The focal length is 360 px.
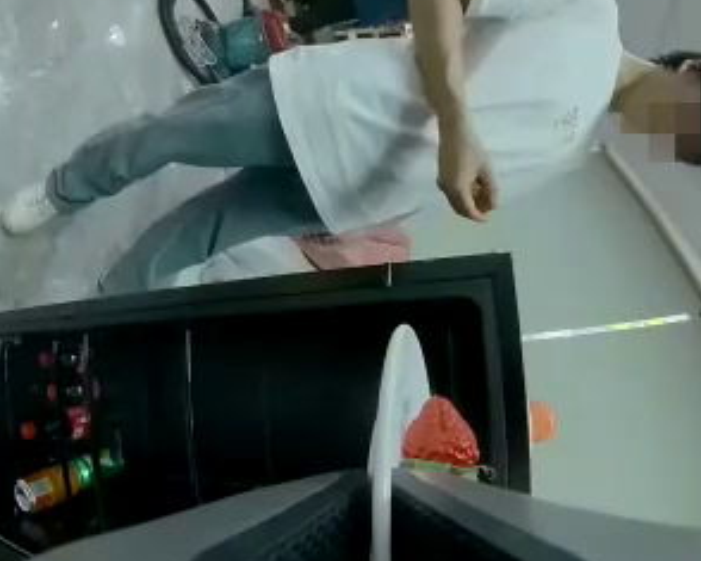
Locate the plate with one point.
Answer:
[396, 411]

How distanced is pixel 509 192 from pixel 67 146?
1164 mm

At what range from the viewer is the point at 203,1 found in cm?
147.9

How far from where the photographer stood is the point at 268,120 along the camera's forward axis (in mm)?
521

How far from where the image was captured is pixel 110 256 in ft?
3.33

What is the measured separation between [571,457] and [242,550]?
1.65 meters

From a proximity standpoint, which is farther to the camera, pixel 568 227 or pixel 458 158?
pixel 568 227

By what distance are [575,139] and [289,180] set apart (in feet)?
1.72

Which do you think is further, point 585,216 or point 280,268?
point 585,216

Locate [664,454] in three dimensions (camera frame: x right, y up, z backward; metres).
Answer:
(1.302, -0.723, -1.107)

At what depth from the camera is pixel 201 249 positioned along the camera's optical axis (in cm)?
79.4

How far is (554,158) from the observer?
0.59 metres

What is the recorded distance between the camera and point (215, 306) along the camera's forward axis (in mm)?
336

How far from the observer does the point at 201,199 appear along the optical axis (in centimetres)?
75.7

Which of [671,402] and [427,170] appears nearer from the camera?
[427,170]

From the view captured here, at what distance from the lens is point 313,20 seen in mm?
2086

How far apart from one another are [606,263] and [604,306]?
0.31 m

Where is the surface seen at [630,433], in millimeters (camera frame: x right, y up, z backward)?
(1186, -646, -1212)
